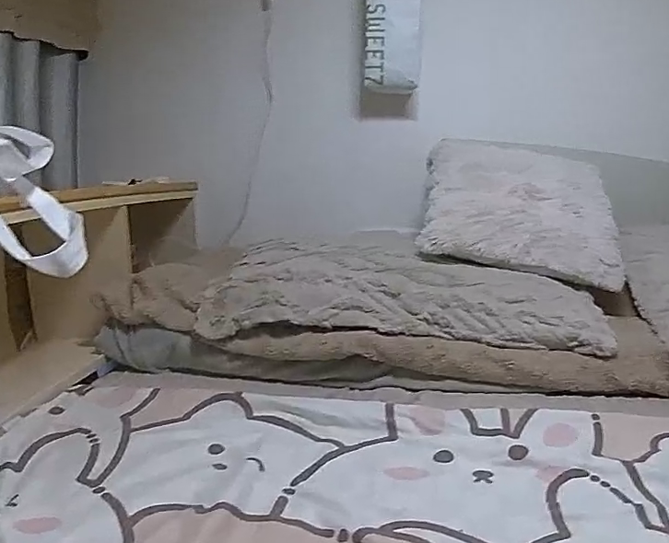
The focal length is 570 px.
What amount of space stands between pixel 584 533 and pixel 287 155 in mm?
1035

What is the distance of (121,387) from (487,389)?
0.54 meters

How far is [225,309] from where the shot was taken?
2.854 feet

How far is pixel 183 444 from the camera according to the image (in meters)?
0.63

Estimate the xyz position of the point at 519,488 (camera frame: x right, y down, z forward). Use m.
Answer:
(0.191, 0.218, 0.528)

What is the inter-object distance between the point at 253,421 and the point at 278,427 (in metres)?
0.04

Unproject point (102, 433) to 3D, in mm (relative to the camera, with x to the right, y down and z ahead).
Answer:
(-292, 184, 643)

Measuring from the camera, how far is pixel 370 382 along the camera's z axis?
0.83 metres

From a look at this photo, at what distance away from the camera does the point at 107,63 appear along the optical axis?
1301mm

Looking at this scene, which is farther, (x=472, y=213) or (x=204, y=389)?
(x=472, y=213)

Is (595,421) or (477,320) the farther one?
(477,320)

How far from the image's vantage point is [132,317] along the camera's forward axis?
897 mm

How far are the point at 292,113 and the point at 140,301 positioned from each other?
57.8 cm

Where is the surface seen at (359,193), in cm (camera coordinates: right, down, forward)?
(5.4, -17.7, 126.8)

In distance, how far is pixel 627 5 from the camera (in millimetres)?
1103

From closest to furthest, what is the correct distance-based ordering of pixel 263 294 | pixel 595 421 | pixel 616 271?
pixel 595 421, pixel 263 294, pixel 616 271

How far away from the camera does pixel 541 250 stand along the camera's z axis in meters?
0.95

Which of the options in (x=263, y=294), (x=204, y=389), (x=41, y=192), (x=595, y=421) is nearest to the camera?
(x=41, y=192)

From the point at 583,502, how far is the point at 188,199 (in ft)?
3.59

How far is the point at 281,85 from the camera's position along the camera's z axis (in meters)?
1.25

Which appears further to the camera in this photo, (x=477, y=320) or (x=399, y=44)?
(x=399, y=44)

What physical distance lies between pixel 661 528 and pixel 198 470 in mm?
481

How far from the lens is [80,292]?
3.272 feet
